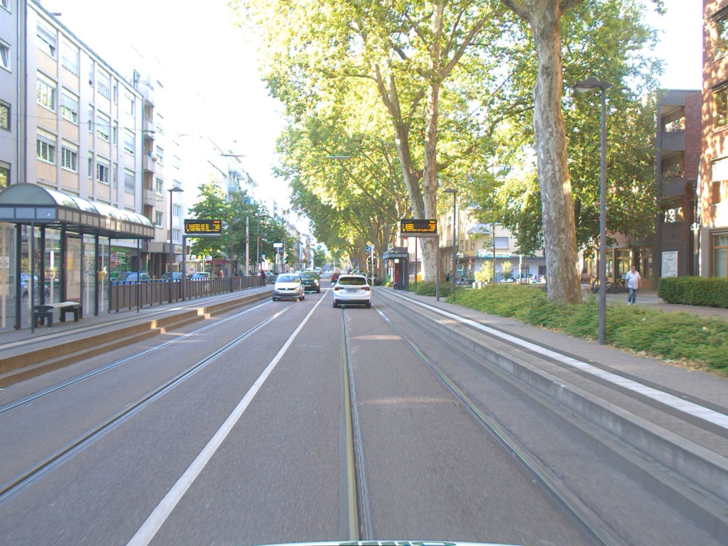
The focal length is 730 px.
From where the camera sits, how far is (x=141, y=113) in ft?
192

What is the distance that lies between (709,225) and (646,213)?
16.7 meters

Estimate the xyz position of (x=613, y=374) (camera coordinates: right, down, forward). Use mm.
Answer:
(2984, 1153, 8817)

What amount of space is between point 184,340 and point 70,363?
512 cm

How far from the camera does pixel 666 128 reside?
54.2m

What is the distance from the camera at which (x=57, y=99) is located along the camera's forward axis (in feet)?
136

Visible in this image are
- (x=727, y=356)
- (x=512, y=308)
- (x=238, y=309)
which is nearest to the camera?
(x=727, y=356)

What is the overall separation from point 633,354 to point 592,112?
35367mm

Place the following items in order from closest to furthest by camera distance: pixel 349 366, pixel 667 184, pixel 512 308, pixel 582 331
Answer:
pixel 349 366 < pixel 582 331 < pixel 512 308 < pixel 667 184

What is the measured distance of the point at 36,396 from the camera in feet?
30.4

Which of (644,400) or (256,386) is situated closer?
(644,400)

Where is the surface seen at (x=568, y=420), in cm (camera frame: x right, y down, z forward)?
(200, 138, 724)

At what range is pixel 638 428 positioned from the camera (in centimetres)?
605

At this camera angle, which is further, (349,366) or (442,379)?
(349,366)

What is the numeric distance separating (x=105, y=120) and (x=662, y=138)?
126 ft

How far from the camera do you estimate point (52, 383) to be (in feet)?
33.4

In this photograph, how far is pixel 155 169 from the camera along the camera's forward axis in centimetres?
6232

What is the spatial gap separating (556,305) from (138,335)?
975cm

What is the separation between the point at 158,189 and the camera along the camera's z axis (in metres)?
64.5

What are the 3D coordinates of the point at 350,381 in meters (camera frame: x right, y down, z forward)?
(-0.20, 1.51, 10.82)

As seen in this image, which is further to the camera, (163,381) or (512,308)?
(512,308)

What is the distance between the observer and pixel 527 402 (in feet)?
28.3

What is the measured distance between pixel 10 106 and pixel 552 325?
30.1 m
